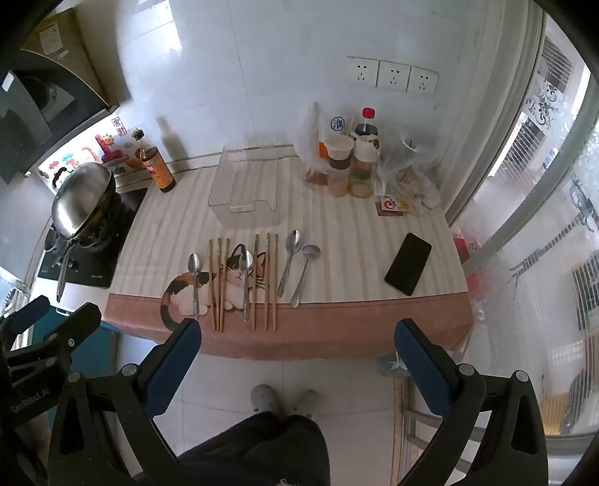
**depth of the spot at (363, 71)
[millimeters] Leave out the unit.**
442

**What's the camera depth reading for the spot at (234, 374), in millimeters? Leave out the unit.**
1110

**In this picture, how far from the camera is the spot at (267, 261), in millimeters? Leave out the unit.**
538

